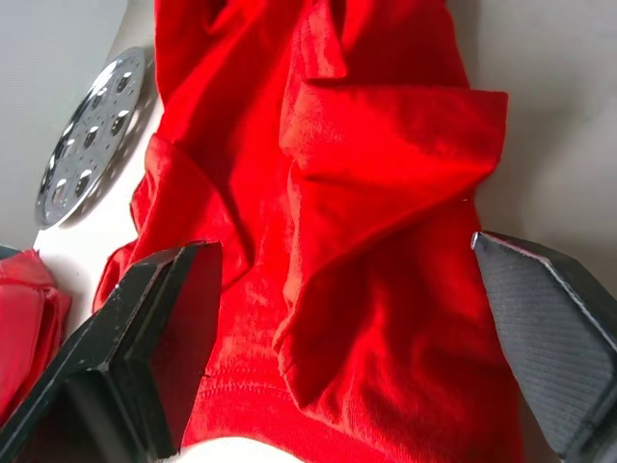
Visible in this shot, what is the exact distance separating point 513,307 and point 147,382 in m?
0.072

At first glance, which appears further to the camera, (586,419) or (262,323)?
(262,323)

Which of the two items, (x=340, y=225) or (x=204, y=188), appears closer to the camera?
(x=340, y=225)

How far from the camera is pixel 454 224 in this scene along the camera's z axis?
0.102 m

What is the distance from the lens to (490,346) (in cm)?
9.3

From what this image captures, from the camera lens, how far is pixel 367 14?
0.446ft

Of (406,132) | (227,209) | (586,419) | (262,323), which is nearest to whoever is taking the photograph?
(586,419)

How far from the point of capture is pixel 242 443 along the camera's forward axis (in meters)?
0.134

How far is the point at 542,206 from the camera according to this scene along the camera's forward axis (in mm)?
98

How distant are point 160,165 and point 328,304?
13.7 cm

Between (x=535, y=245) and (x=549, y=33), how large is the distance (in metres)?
0.078

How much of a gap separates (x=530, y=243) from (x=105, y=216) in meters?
0.290

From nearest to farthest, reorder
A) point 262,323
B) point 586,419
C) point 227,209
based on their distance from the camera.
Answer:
1. point 586,419
2. point 262,323
3. point 227,209

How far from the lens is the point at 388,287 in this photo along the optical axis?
105 millimetres

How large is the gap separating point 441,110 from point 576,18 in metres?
0.061

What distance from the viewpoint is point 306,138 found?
0.367ft

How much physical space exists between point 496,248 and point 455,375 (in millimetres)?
32

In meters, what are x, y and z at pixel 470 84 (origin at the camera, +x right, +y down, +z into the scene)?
(0.054, -0.049, 0.126)

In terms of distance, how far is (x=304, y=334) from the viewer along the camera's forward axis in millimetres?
107

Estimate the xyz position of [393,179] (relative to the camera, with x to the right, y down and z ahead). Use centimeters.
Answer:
(2.4, -1.4, 10.6)

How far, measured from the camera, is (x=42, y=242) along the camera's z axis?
1.187 feet

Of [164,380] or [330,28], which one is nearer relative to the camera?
[164,380]

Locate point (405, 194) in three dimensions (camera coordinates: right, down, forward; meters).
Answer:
(0.027, -0.010, 0.106)
